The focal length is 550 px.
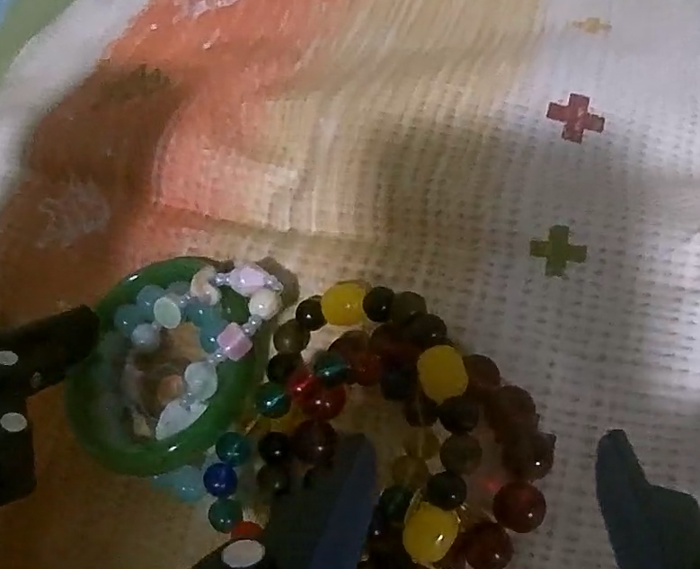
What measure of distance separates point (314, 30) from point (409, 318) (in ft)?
0.470

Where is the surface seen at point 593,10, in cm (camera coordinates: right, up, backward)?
(9.5, 11.8, -19.6)

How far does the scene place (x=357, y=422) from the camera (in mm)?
150

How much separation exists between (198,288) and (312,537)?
100 mm

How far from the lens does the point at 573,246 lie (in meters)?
0.150

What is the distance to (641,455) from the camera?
0.124 meters

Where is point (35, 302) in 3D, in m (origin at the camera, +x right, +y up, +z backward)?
(-0.125, -0.005, -0.192)

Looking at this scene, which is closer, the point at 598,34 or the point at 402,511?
the point at 402,511

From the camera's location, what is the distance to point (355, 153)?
18.3cm

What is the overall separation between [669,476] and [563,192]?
9.0cm

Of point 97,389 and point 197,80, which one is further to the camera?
point 197,80

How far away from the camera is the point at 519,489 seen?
127mm

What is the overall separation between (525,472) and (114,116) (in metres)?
0.210

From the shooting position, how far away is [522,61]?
0.187 meters

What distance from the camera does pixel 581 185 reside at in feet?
0.521

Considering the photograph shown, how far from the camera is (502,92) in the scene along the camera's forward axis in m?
0.182

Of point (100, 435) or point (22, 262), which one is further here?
point (22, 262)

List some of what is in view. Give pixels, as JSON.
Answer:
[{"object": "bangle", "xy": [138, 452]}]
